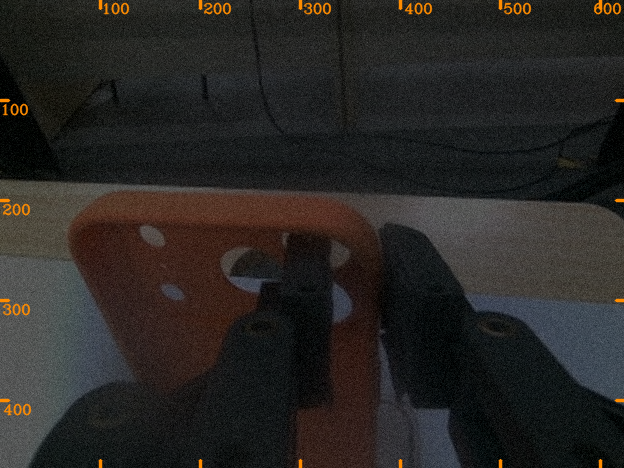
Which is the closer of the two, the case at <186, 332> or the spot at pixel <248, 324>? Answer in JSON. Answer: {"result": "spot at pixel <248, 324>"}
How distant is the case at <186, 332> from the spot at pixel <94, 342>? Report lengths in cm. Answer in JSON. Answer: {"result_cm": 17}
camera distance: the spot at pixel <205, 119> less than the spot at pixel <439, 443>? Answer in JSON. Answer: {"result": false}
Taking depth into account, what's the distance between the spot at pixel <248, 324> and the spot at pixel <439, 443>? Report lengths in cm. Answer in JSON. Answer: {"result_cm": 17}
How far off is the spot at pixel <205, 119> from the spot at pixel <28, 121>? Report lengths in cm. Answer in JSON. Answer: {"result_cm": 65}
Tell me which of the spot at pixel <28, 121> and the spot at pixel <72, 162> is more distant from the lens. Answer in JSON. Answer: {"result": "spot at pixel <72, 162>"}
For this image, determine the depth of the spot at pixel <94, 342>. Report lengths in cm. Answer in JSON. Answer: {"result_cm": 25}
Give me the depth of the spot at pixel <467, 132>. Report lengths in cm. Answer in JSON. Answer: {"result_cm": 150}
